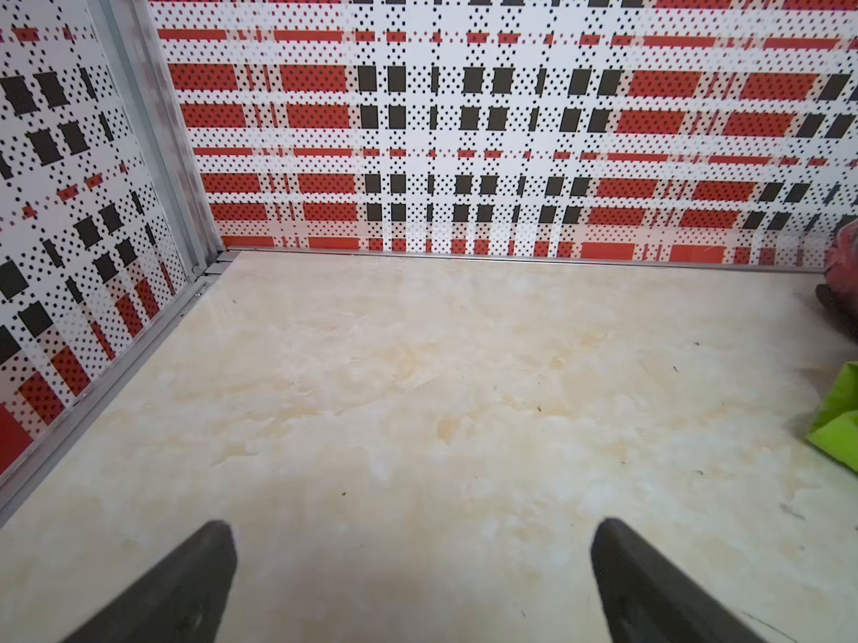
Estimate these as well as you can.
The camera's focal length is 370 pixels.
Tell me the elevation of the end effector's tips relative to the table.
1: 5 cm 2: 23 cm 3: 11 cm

3

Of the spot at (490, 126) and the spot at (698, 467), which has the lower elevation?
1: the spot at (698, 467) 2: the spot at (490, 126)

1

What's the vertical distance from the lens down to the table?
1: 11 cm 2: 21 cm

2

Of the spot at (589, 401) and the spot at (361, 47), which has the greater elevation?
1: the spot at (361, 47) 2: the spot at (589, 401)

1

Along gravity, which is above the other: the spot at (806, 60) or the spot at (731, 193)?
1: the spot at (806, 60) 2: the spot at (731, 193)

1

